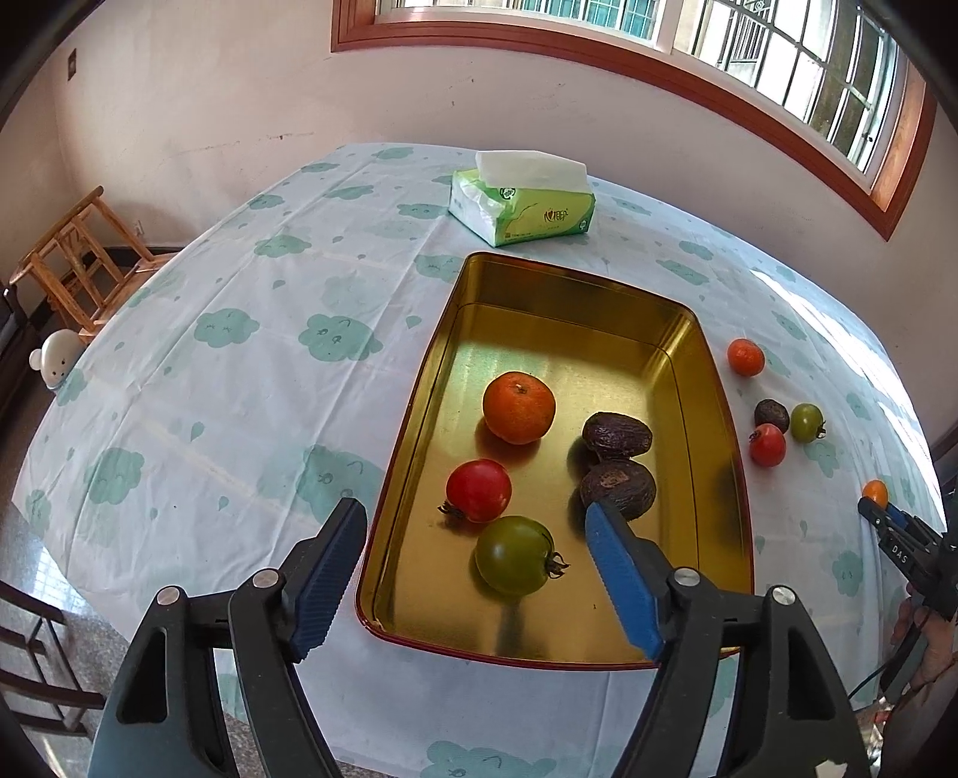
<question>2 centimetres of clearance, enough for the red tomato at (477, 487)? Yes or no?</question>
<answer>No.</answer>
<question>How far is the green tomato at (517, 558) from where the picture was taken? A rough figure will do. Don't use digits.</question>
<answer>Fourteen centimetres.</answer>
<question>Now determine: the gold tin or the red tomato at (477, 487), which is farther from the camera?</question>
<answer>The gold tin.</answer>
